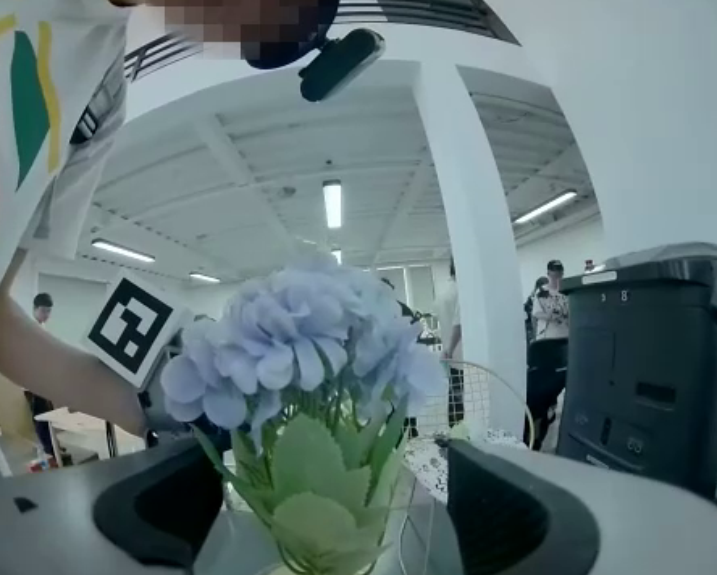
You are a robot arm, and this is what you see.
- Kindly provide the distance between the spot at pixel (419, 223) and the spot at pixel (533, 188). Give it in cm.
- 200.1 cm
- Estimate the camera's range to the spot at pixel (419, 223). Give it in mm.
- 4534 mm
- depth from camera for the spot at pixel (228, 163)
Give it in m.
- 2.029 m
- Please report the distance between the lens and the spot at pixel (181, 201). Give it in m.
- 2.444 m
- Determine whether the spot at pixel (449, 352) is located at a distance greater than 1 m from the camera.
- yes
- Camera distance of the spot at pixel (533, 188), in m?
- 3.141 m
